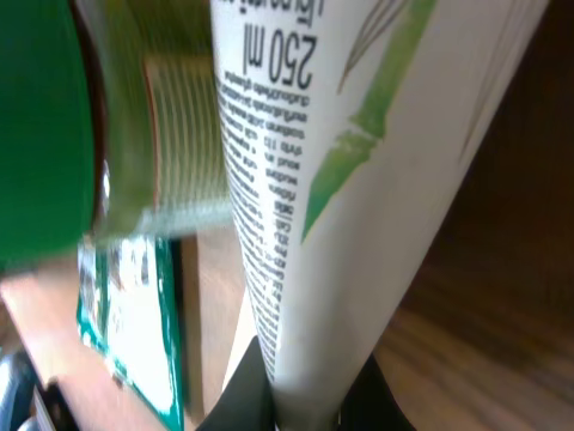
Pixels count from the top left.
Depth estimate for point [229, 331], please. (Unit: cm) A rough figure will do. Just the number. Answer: 17
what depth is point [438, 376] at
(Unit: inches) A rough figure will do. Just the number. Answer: 4
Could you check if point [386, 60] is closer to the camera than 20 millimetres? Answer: no
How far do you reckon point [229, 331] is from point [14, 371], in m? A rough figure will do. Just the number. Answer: 1.79
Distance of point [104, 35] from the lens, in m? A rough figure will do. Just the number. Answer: 0.07
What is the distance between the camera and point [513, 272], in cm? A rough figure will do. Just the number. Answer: 8
